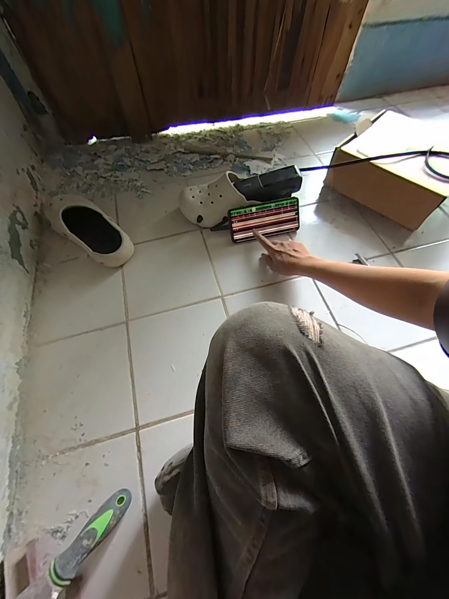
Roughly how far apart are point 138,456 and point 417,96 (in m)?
1.458

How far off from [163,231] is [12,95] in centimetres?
55.0

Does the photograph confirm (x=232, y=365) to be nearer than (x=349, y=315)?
Yes

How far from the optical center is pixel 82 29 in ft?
1.955

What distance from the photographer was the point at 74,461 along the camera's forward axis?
15.96 inches

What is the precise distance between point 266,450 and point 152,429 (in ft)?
0.903

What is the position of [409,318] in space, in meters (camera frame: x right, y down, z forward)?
(0.239, 0.024, 0.327)

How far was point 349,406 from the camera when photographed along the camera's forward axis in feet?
0.781

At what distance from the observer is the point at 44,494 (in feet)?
1.265

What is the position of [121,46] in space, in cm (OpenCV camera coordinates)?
(-25.8, -63.6, 63.4)

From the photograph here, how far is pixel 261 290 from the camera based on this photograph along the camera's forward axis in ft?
1.778

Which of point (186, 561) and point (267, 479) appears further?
point (186, 561)

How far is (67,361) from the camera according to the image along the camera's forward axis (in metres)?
0.486

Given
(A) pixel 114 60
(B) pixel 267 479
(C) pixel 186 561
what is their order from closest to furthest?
(B) pixel 267 479 → (C) pixel 186 561 → (A) pixel 114 60

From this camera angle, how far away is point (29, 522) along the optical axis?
370 mm

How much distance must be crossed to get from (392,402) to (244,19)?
0.915 metres

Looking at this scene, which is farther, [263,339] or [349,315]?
[349,315]

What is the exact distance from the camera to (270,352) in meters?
0.237

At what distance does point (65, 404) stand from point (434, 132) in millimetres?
1351

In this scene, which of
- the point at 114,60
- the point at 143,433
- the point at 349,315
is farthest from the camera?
the point at 114,60

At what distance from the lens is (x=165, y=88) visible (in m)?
0.784

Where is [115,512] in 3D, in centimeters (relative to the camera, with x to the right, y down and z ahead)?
(-15.0, 29.1, 34.6)

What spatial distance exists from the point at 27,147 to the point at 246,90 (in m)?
0.659
